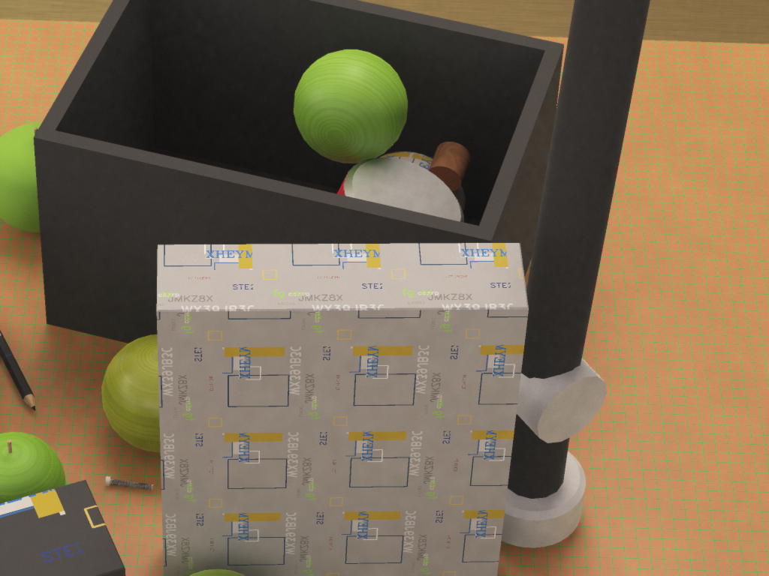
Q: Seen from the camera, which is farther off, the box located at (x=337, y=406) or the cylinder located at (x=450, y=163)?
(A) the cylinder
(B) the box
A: (A)
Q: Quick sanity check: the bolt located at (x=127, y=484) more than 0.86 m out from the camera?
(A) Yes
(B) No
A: (A)
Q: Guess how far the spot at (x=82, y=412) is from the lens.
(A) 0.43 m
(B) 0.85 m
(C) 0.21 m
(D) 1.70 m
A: (D)
